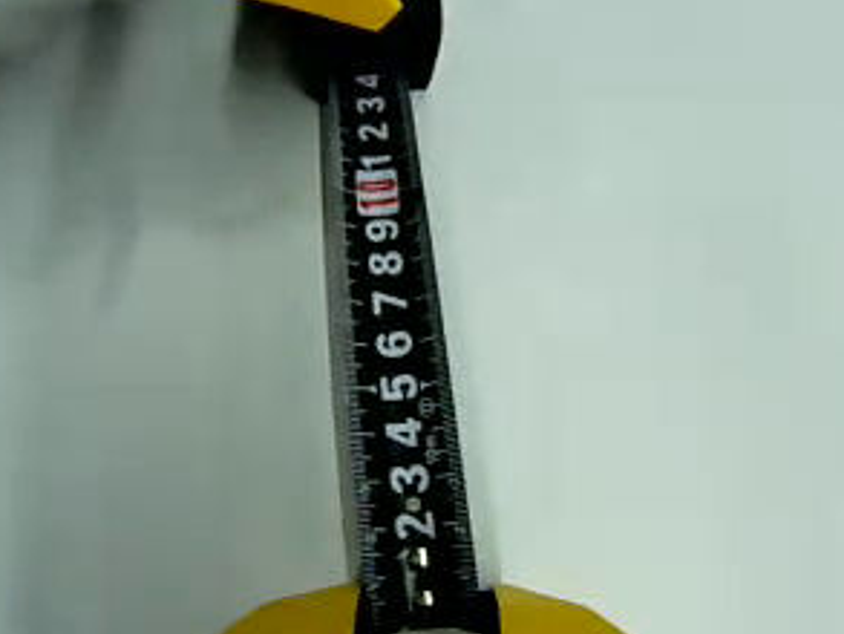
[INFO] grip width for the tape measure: 0.023 meters
